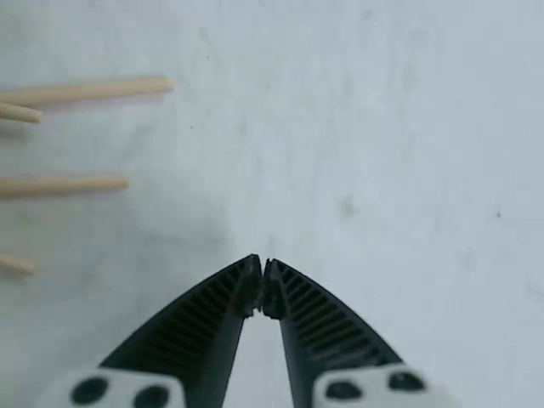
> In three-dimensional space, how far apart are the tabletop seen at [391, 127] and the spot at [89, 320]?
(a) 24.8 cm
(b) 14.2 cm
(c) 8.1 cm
(b) 14.2 cm
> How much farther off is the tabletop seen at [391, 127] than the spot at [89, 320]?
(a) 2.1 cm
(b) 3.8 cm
(b) 3.8 cm
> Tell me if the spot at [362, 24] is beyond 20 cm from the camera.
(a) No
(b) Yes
(a) No
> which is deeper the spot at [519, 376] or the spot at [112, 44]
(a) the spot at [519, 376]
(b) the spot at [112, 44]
(a) the spot at [519, 376]
